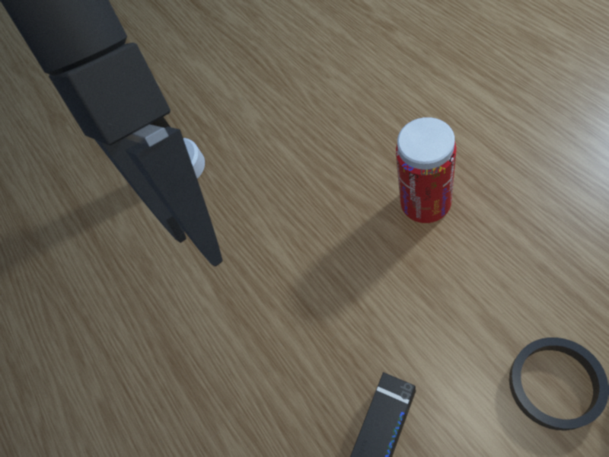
Q: What is the depth separation between the point at [412, 149] and the point at [94, 341], the farther of the two?
A: Behind the point at [412, 149], at a greater camera distance, sits the point at [94, 341], by 5.7in.
Q: Determine the distance from the point at [430, 211] to the point at [94, 341].
A: Between the point at [430, 211] and the point at [94, 341], the distance is 19.0in.
Q: The jar located at [425, 169]: more than 41in from the lens or not? Reply YES or NO.
A: NO
Q: Could you estimate how far the point at [430, 211] is from the camera?
A: The camera's distance to the point at [430, 211] comes out to 25.3in.
Q: Assess if the point at [141, 157] is at a larger distance from the camera than the point at [364, 448]. Reply YES or NO.
A: NO
